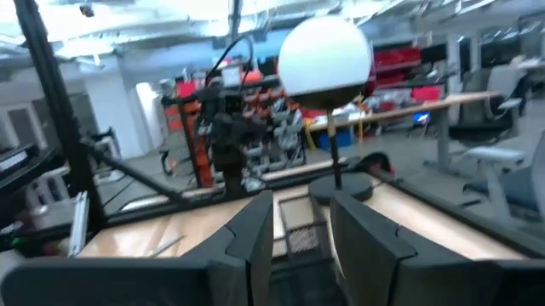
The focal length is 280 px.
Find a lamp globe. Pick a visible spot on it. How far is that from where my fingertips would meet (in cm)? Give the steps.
Where the fingertips would meet: at (300, 201), depth ≈ 10.9 cm
Lamp globe: at (324, 54), depth ≈ 53.3 cm
Forward = object depth - fingertip depth = 53.3 - 10.9 = 42.4 cm
Right of the fingertips ≈ 8.7 cm
Down from the fingertips ≈ -21.3 cm
Straight-line distance = √(forward² + right² + down²) = √(42.4² + 8.7² + (-21.3)²) = 48.2 cm
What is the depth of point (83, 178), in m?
0.66
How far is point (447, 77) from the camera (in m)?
4.01
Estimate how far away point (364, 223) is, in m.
0.08
